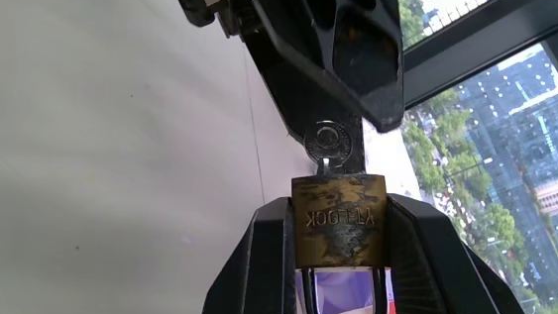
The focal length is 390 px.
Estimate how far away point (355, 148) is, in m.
0.11
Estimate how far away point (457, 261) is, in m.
0.07
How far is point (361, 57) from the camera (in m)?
0.09
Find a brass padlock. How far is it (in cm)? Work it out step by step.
Position in the image: (337, 217)
Edge pixels: (339, 174), (339, 266)
Apparent size = 266 - 174 = 92 px
Actual size ≈ 2.2 cm
Depth = focal length * actual size / apparent size = 390 * 2.2 / 92 = 9.3 cm
